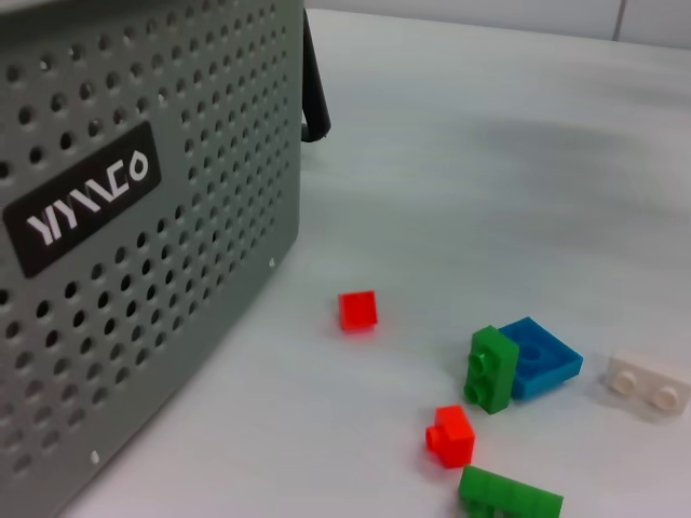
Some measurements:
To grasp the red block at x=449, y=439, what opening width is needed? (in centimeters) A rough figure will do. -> 2 cm.
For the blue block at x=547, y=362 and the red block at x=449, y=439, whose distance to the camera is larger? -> The blue block.
